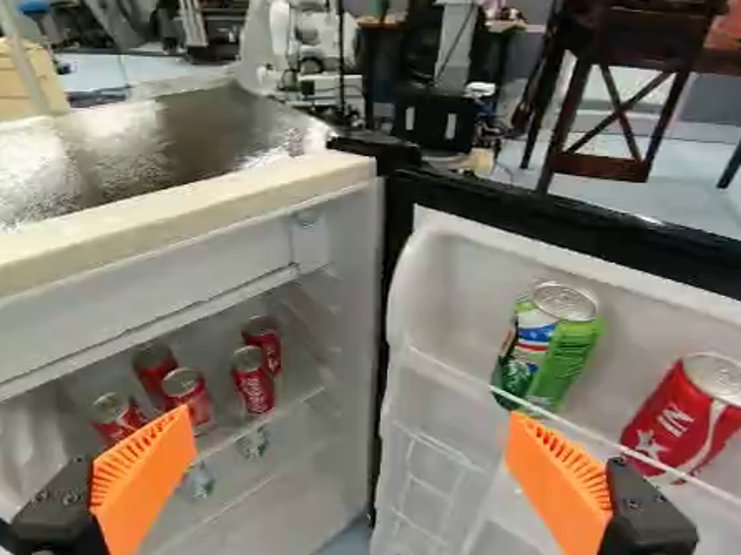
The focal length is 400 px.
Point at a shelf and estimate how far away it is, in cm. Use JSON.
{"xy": [301, 399], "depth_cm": 65.9}
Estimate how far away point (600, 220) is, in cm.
28.6
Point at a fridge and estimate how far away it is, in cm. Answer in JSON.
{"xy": [55, 168], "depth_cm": 35.9}
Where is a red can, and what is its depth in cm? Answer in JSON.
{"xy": [696, 412], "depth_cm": 26.8}
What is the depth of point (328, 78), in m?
2.122
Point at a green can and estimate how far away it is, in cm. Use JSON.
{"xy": [550, 346], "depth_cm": 30.4}
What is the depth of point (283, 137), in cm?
42.7
